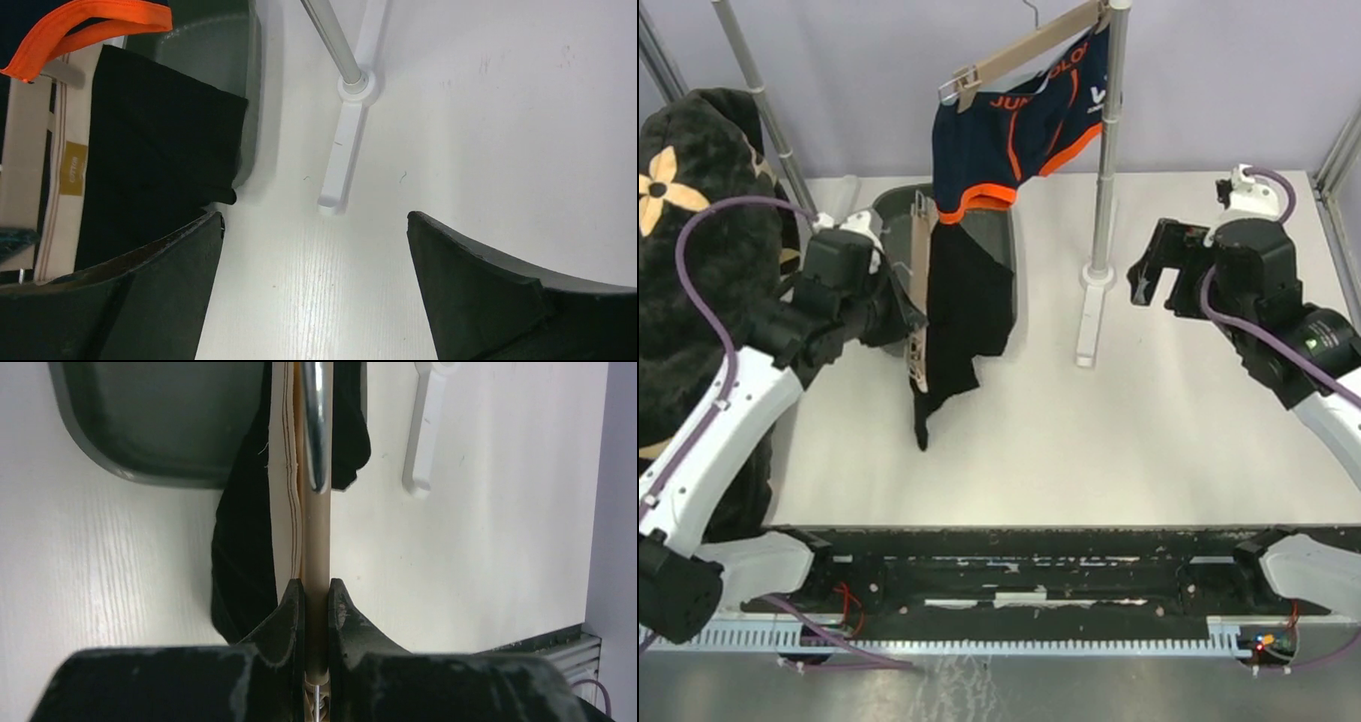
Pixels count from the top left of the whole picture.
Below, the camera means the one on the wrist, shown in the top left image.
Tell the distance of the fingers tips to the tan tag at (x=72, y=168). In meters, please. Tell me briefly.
Straight-line range from the fingertips to the tan tag at (x=72, y=168): 0.324 meters.

